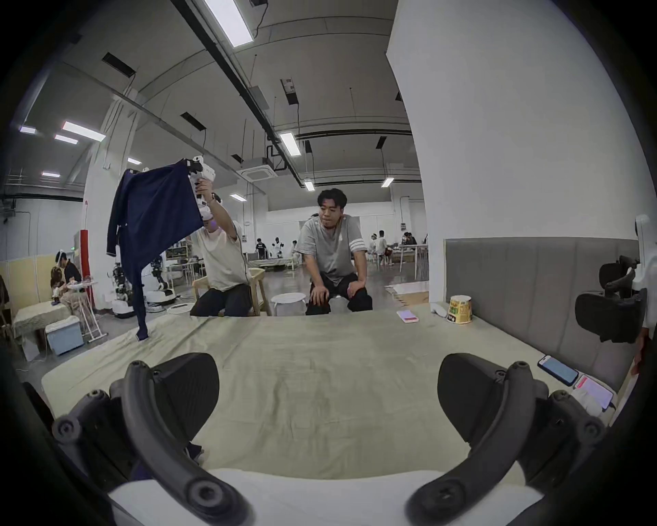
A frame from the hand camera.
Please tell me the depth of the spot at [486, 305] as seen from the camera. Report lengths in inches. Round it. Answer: Maybe 27 in.
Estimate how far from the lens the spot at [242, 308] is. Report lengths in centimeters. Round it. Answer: Roughly 121 cm.
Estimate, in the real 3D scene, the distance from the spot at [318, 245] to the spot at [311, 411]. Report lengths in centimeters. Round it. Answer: Best guess: 118 cm.
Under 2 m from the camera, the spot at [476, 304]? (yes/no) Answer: Yes.
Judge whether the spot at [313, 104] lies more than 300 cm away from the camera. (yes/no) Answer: Yes.
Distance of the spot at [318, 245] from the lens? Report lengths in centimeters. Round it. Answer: Close to 145 cm.
